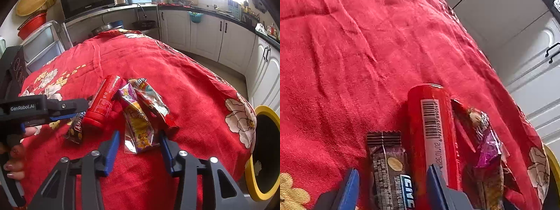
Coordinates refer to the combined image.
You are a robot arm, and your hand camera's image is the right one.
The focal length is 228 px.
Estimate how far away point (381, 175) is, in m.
0.12
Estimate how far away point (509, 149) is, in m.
0.22
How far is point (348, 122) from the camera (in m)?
0.13
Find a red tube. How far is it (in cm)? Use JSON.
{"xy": [433, 129], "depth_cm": 13.8}
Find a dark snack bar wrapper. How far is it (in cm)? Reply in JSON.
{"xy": [396, 206], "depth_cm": 11.6}
